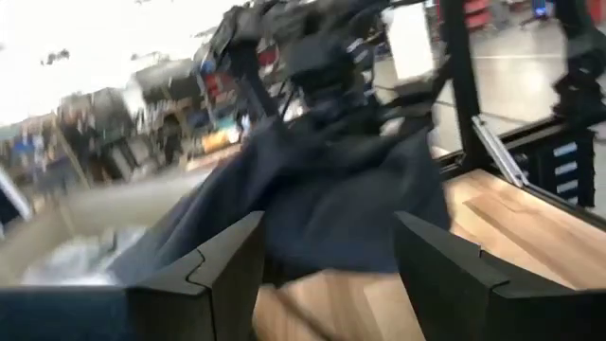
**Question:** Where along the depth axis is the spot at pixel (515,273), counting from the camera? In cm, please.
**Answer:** I'd say 6.4 centimetres.

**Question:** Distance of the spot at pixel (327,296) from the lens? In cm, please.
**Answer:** Around 46.2 centimetres.

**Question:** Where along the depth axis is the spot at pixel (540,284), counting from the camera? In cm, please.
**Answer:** Close to 6.0 centimetres.

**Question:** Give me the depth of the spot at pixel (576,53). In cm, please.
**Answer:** It's roughly 60.8 centimetres from the lens.

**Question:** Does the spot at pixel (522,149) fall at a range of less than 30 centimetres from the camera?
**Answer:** No.

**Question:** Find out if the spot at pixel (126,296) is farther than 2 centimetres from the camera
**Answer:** Yes.

